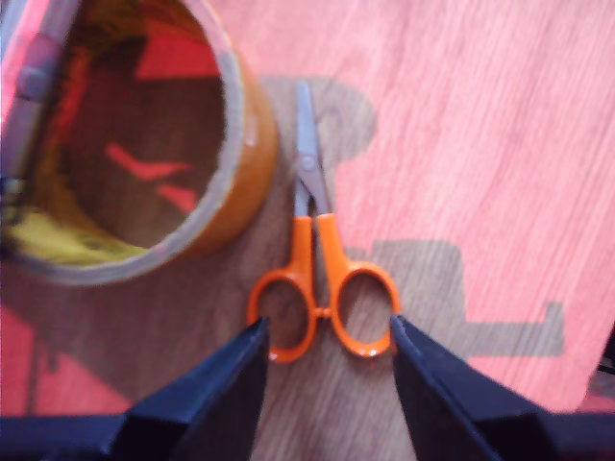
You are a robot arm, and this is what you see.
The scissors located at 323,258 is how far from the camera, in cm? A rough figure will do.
16 centimetres.

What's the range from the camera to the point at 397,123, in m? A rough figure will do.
0.15 metres.

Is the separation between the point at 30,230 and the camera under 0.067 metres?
No.

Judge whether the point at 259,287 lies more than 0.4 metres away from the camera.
No.

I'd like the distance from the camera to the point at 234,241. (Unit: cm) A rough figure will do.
16 centimetres.

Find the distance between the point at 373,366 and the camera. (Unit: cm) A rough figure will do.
16 centimetres.

